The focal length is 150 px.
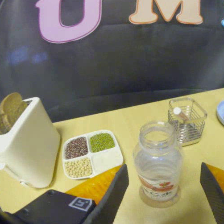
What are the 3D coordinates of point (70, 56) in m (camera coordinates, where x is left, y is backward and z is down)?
(0.185, -0.531, -0.243)

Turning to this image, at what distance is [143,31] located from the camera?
1.604ft

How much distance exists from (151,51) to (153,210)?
0.603 m

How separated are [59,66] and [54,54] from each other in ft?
0.215

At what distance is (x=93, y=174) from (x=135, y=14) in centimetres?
60.4

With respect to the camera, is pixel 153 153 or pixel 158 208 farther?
pixel 158 208

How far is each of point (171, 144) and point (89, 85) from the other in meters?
0.521

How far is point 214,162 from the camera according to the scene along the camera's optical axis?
26.0cm

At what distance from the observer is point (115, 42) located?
0.512 metres

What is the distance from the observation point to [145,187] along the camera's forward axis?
188mm

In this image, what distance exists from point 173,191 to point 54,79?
59.6 cm

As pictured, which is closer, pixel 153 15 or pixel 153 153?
pixel 153 153

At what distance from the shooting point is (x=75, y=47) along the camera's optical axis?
1.682 ft

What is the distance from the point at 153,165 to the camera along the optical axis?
15.0cm

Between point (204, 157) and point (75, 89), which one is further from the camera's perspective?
point (75, 89)

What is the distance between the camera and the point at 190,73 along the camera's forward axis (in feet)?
1.965

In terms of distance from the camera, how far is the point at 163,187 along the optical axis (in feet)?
0.547

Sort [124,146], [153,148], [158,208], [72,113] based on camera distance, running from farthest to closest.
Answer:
1. [72,113]
2. [124,146]
3. [158,208]
4. [153,148]

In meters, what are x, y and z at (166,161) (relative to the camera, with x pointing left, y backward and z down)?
(-0.056, -0.146, 0.064)

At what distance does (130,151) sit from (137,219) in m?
0.189

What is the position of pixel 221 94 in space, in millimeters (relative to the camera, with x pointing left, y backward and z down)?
(-470, -505, -91)

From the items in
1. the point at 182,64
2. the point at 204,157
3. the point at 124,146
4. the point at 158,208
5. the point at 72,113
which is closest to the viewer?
the point at 158,208

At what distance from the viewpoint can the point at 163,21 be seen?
461mm
